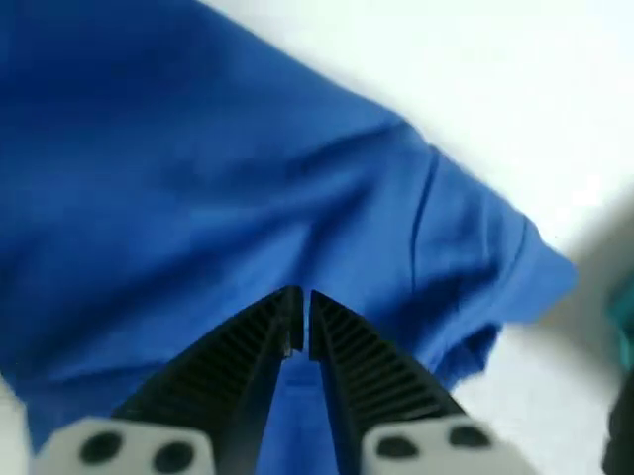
depth to the surface at x=506, y=450	2.9 inches
the surface at x=282, y=226 depth	6.5 inches
camera-to-surface at x=392, y=359 distance	4.0 inches
Euclidean the surface at x=392, y=359–the surface at x=216, y=310	3.5 inches
the surface at x=216, y=310 depth	6.6 inches
depth reading for the surface at x=301, y=448	7.2 inches
distance from camera to the surface at x=277, y=117	6.4 inches
measured depth of the surface at x=382, y=271	6.6 inches
